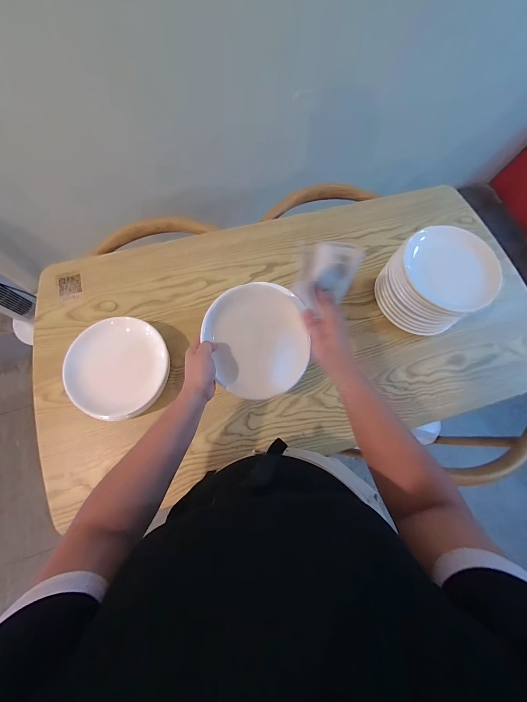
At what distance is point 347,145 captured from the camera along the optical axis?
6.482ft

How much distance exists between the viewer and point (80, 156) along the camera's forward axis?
99.5cm

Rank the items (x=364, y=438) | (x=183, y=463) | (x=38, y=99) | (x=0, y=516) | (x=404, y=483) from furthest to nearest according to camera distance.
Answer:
(x=0, y=516), (x=38, y=99), (x=183, y=463), (x=364, y=438), (x=404, y=483)

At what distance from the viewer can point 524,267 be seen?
166.7 cm

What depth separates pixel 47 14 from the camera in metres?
0.757

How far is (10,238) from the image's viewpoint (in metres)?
1.025

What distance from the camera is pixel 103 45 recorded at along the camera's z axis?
869mm

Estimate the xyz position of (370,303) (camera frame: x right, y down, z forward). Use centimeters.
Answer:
(25.6, -11.7, 65.5)

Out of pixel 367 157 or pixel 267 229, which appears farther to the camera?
pixel 367 157

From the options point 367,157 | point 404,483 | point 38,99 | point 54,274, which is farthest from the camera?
point 367,157

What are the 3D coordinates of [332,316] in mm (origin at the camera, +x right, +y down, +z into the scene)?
(99, -52, 394)

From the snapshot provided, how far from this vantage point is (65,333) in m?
0.586

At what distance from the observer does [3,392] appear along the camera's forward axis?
121.2 centimetres

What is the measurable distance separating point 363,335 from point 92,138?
4.031 feet

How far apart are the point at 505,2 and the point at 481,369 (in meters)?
2.219

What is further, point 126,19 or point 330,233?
point 126,19

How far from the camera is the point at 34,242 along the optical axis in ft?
3.533

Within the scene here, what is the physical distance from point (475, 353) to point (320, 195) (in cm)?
57.6

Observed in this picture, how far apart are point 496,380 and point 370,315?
1.042ft

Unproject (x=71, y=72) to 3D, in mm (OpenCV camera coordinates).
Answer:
(-649, -945, 850)

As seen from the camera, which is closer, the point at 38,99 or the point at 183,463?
the point at 183,463

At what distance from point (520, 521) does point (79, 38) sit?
2585 millimetres

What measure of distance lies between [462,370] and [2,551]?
1691 mm
